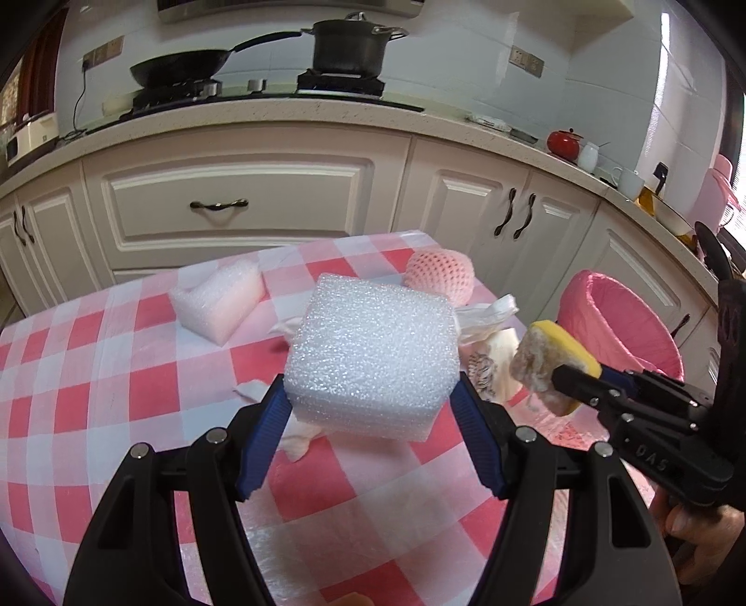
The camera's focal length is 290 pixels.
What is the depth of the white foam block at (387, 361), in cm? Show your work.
True size: about 6.8 cm
Opposite edges: (292, 344), (458, 374)
Size in the image = sqrt((458 - 292)^2 + (374 - 344)^2) = 169 px
Distance from the camera = focal length * true size / size in the image = 290 * 6.8 / 169 = 11.7 cm
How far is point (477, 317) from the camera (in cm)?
22.5
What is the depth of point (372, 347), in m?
0.113
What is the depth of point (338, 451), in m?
0.201
